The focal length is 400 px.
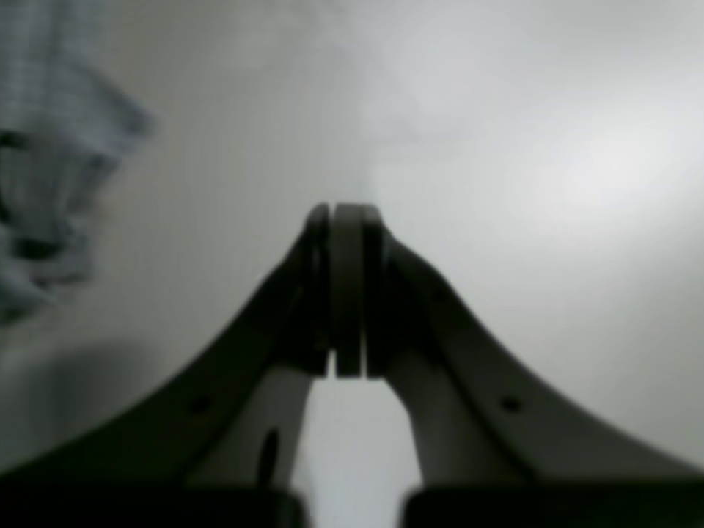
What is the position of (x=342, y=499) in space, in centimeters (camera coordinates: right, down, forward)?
(-0.4, 10.7, 18.2)

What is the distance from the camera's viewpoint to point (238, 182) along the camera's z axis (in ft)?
0.605

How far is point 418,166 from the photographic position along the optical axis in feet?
0.643

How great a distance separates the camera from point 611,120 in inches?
8.25

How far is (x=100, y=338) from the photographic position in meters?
0.174

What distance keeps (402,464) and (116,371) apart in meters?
0.134

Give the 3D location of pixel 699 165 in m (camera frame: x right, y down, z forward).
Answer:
(0.191, -0.054, 0.216)

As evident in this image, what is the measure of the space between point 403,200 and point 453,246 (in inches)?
1.30

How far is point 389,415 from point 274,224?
0.103 m

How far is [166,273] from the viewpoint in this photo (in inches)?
7.02

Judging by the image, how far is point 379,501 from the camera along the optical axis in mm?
185

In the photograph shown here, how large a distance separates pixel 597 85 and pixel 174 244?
0.227 meters

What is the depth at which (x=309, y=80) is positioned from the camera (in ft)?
0.626

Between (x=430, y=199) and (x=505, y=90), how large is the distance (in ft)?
0.228

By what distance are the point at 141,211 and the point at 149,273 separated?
0.028m

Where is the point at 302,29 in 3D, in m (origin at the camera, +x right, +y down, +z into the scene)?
(-0.023, -0.111, 0.191)

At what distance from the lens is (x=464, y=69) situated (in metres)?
0.201

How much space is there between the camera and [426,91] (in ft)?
0.648
